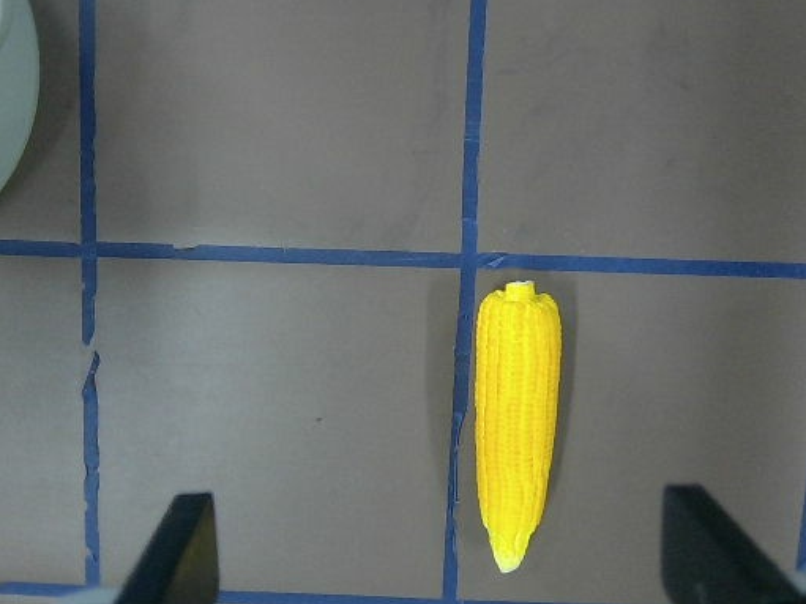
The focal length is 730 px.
At full length, the corn measures close to 18.3 cm.
The estimated width of the corn is 4.7 cm.
